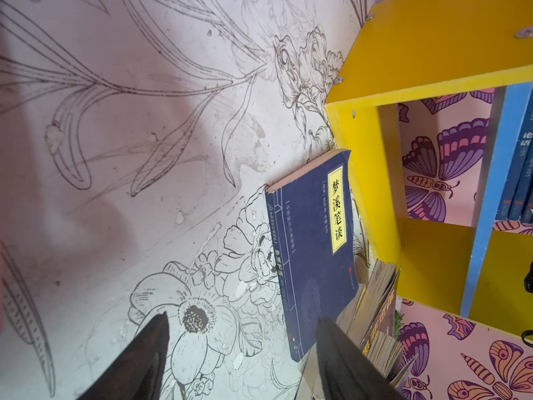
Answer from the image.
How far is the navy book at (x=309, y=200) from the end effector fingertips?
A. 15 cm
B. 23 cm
A.

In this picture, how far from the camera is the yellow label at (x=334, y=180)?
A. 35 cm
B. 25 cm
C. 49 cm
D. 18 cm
B.

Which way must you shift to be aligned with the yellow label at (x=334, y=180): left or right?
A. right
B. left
A.

